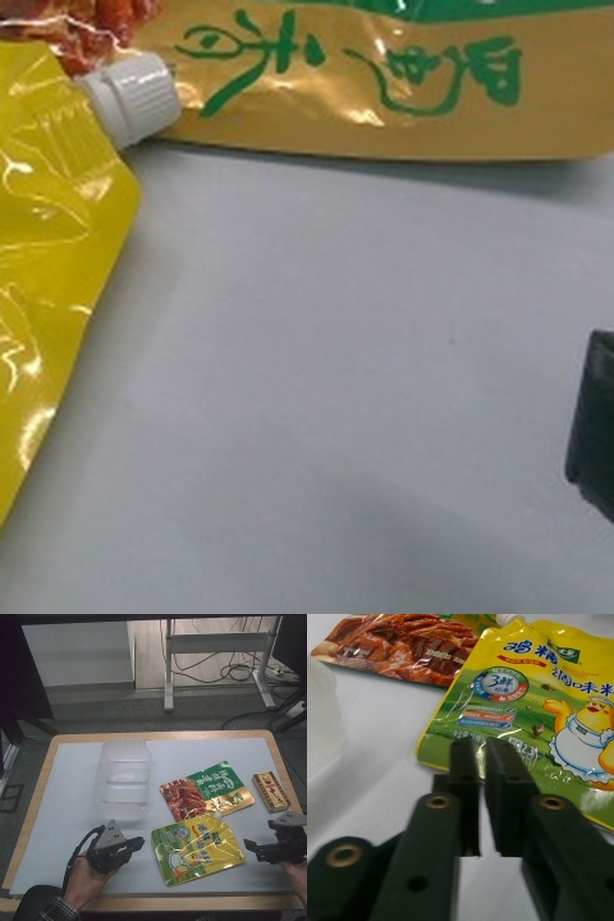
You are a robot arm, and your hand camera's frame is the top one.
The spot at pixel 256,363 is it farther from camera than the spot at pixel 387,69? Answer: nope
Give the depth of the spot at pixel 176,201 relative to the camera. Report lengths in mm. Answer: about 177 millimetres
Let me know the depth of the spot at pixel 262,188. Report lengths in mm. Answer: about 180 millimetres
